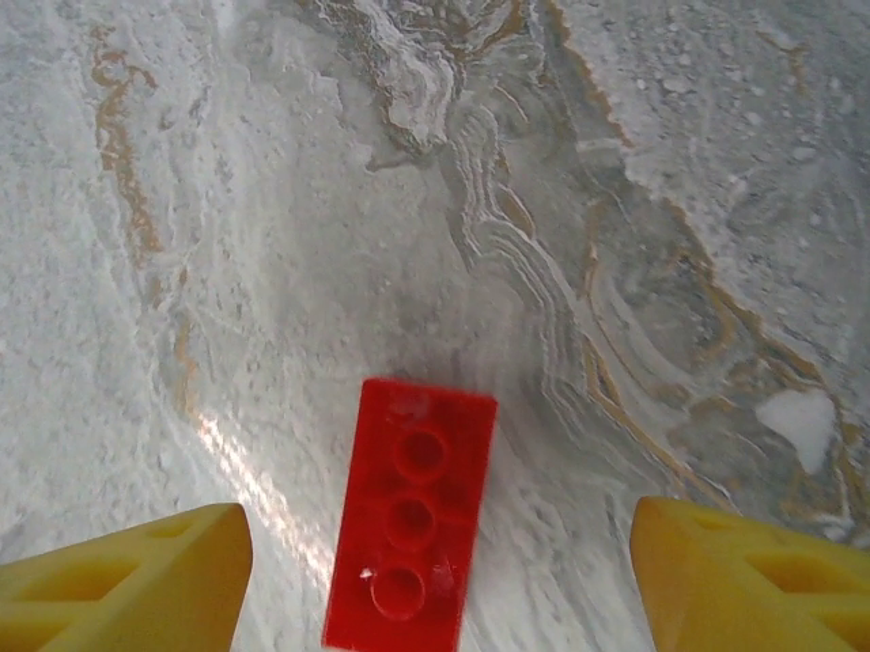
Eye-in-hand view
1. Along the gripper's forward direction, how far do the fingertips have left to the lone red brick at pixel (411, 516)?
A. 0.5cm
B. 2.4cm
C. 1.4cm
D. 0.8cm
B
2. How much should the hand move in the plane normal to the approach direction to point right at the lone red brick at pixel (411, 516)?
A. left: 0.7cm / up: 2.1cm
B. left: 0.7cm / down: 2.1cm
B
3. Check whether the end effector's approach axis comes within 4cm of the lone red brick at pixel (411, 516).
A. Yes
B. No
A
